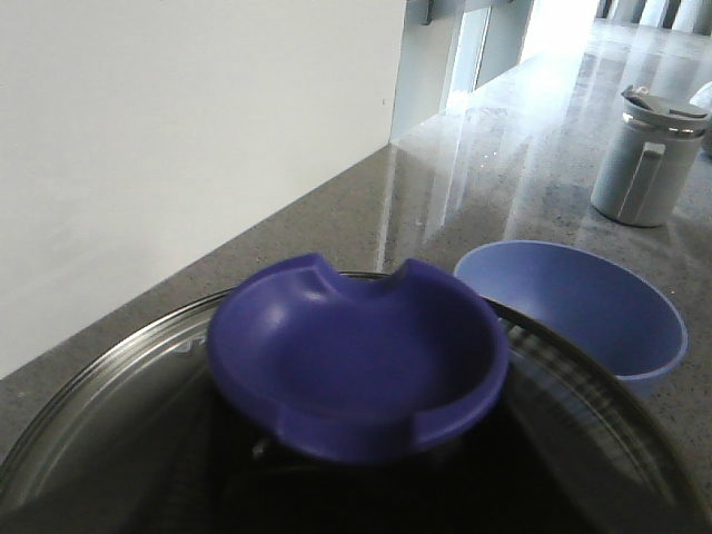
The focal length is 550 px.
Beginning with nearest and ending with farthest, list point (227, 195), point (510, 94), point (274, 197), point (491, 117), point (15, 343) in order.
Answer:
point (15, 343) → point (227, 195) → point (274, 197) → point (491, 117) → point (510, 94)

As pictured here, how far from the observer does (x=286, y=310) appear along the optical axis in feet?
0.373

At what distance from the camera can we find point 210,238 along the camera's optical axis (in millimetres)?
488

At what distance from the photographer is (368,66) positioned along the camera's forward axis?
64.4 cm

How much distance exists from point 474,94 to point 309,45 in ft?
1.917

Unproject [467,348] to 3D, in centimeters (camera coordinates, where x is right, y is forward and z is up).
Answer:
(2.1, 10.4, -2.0)

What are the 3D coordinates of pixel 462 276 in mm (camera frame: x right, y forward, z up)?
(75, 388, -22)

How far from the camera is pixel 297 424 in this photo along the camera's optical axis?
0.084 meters

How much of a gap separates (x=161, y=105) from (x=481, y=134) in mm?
565

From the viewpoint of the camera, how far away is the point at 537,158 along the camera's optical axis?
2.560 ft

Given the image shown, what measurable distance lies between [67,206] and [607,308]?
38.4 centimetres

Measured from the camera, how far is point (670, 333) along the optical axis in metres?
0.355

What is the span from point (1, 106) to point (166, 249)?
171 mm

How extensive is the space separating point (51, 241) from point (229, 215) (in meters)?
0.173

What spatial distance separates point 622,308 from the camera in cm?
40.5

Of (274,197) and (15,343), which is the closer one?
(15,343)

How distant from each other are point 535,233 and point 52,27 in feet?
1.549

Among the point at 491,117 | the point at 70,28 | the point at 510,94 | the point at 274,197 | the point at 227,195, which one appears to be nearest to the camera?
the point at 70,28

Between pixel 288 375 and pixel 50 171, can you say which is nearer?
pixel 288 375

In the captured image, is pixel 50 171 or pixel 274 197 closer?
pixel 50 171

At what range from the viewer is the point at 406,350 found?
109 mm

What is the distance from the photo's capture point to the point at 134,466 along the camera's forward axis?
0.073 m

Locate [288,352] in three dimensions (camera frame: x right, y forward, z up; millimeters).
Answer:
(-13, 107, -21)
